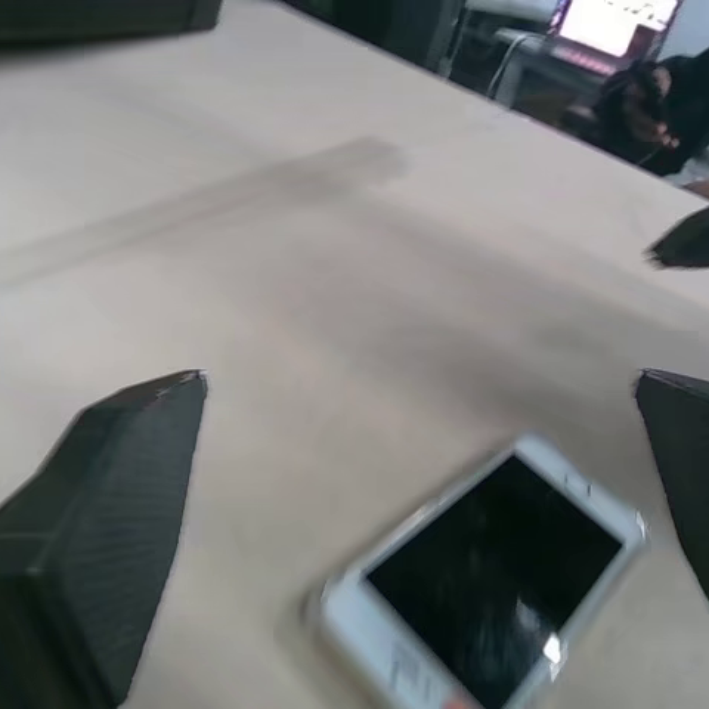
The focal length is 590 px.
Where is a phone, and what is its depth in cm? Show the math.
Location: (488, 584)
Edge pixels: (425, 504), (559, 669)
Apparent size = √((559 - 425)² + (669 - 504)²) = 213 px
True size ≈ 6.2 cm
Depth = focal length · true size / apparent size = 590 · 6.2 / 213 = 17.2 cm
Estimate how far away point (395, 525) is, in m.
0.190
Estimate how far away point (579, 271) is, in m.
0.369
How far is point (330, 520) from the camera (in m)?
0.184
